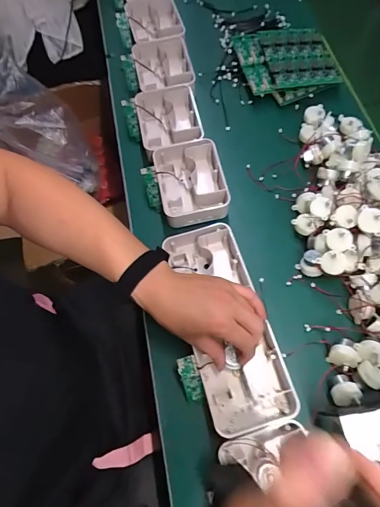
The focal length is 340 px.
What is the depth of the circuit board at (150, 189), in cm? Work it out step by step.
Endpoints: (148, 166), (157, 212)
True span ≈ 7.3 cm
Span in the image = √((157 − 148)² + (212 − 166)²) = 47 px
Depth = focal length × true span / span in the image = 340 × 7.3 / 47 = 52.8 cm
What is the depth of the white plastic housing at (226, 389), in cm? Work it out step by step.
Endpoints: (203, 227), (261, 428)
True span ≈ 27.5 cm
Span in the image = √((261 − 203)² + (428 − 227)²) = 209 px
Depth = focal length × true span / span in the image = 340 × 27.5 / 209 = 44.7 cm
